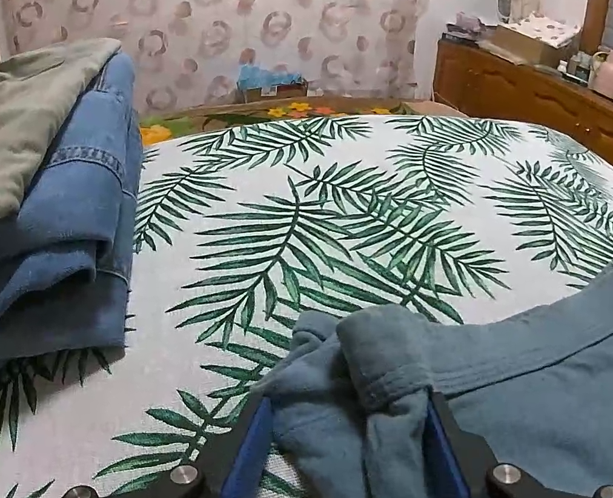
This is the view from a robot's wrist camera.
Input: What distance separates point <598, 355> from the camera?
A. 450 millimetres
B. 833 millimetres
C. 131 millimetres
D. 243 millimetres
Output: C.
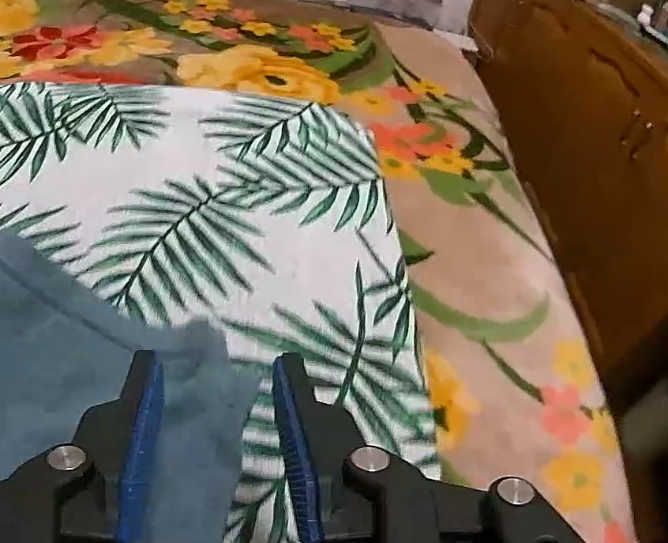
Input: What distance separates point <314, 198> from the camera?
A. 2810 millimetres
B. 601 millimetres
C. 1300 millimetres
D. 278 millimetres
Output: D.
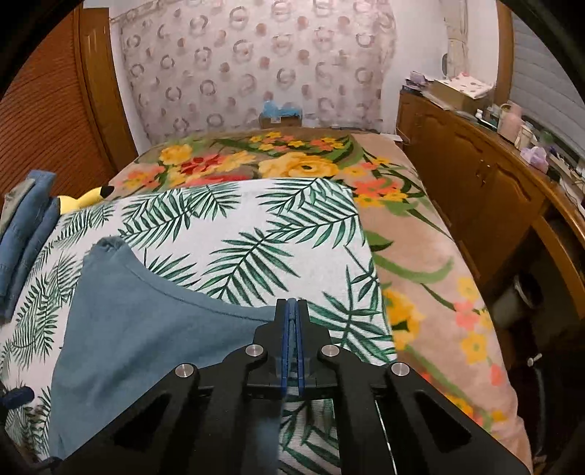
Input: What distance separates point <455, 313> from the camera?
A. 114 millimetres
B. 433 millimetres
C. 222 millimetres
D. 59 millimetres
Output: B.
